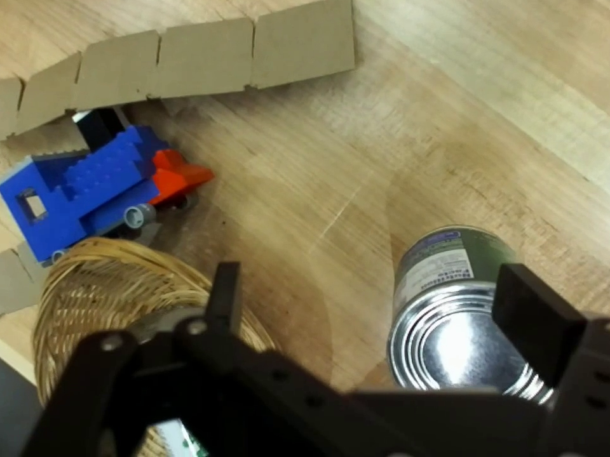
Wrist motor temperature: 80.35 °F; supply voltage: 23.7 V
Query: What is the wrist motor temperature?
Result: The wrist motor temperature is 80.35 °F.
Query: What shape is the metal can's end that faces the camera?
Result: It is round.
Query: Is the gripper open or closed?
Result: The gripper is open.
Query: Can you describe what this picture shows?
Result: A black gripper is above a wooden surface that holds a metal can, a wicker basket, a toy vehicle made of blue and red bricks, and a folded strip of cardboard.
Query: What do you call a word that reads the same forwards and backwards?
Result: It is called a palindrome.
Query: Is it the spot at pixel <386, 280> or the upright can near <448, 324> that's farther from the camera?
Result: spot at pixel <386, 280>
